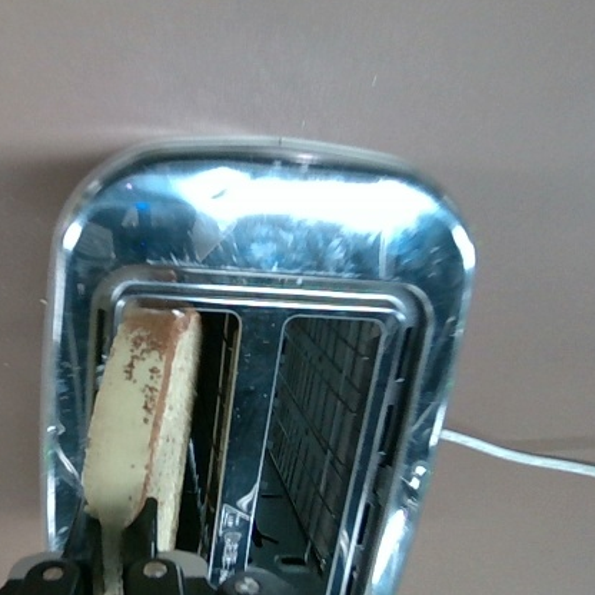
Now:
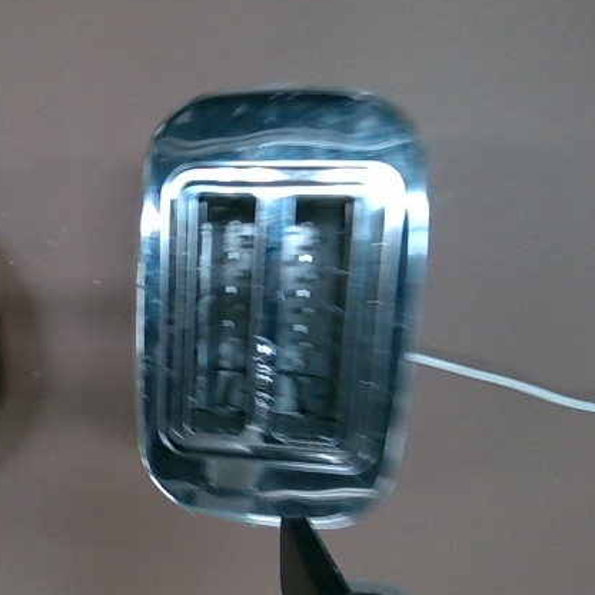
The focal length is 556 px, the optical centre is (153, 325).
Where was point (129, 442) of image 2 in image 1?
[22, 508]
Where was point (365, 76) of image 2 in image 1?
[335, 71]
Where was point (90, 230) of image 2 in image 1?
out of view
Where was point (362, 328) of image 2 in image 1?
[357, 479]
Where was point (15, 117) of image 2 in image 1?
out of view
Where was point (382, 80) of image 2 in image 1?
[355, 79]
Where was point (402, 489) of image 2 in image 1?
hidden
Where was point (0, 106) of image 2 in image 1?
out of view
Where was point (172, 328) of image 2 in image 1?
hidden
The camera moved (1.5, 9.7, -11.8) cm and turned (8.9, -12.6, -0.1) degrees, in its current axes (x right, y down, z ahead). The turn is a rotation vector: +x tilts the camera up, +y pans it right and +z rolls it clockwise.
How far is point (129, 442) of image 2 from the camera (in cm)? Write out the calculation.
In image 1: (22, 508)
Lens distortion: small
Without the rotation = (22, 508) rotated by (-8.9, 12.6, 0.1) degrees = (142, 603)
Disparity in y = 603 - 442 = 161 px
Pixels from centre = 603 - 325 = 278 px
Depth = (focal length × move down - pixels from centre × move ahead) / disparity = (556 × 9.7 - 278 × (-11.8)) / 161 = (5393.2 - (-3280.4)) / 161 = 8673.6 / 161 = 53.9 cm
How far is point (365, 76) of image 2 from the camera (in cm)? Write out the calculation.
In image 1: (335, 71)
Lens distortion: small
Without the rotation = (335, 71) rotated by (-8.9, 12.6, 0.1) degrees = (468, 150)
Disparity in x = 468 - 365 = 103 px
Pixels from centre = 468 - 153 = 315 px
Depth = (focal length × move right - pixels from centre × move ahead) / disparity = (556 × 1.5 - 315 × (-11.8)) / 103 = (834 - (-3717)) / 103 = 4551 / 103 = 44.2 cm
